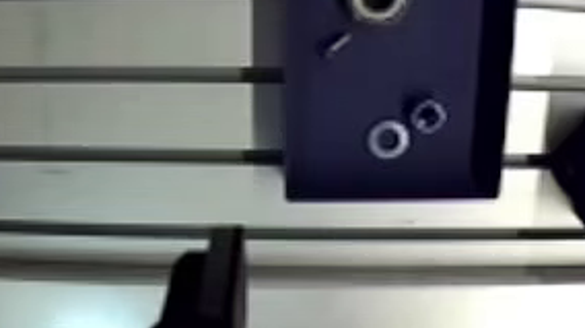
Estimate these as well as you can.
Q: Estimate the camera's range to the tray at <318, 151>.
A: 463 millimeters
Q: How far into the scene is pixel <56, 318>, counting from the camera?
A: 492 millimeters
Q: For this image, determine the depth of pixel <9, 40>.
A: 438 millimeters
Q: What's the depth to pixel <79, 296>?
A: 486 millimeters
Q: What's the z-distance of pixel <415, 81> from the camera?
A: 449 millimeters
